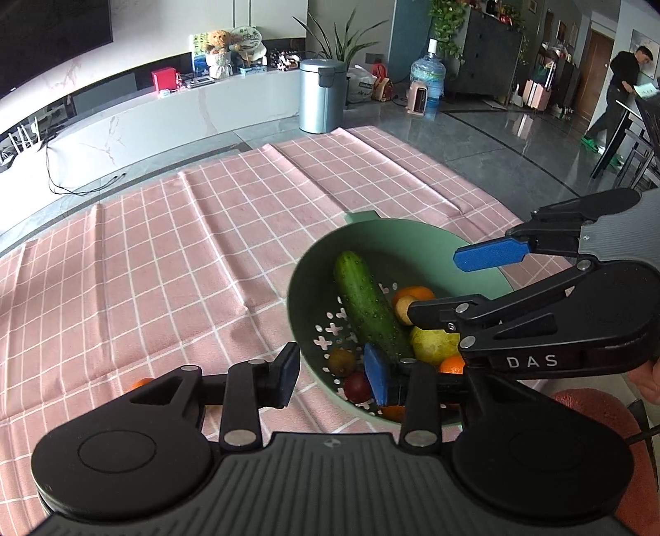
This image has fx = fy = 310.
the point at (x=392, y=63) camera range: 204 centimeters
the point at (x=174, y=270) camera range: 33 centimeters
the point at (x=352, y=106) camera range: 189 centimeters
the point at (x=374, y=199) camera range: 45 centimeters
the point at (x=279, y=69) camera range: 149 centimeters
